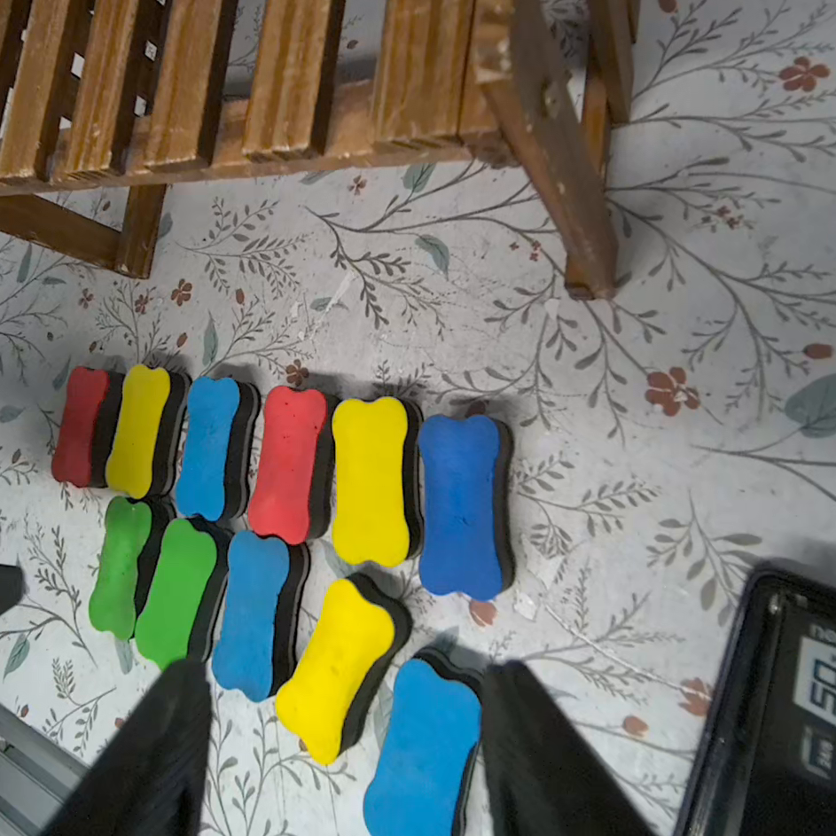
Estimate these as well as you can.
To fit around the yellow eraser at (x=374, y=425), the fingers should spread 0.04 meters.
To fit around the blue eraser at (x=463, y=444), the fingers should spread 0.03 meters.
Relative to the camera, the blue eraser at (x=463, y=444) sits at a depth of 0.26 meters.
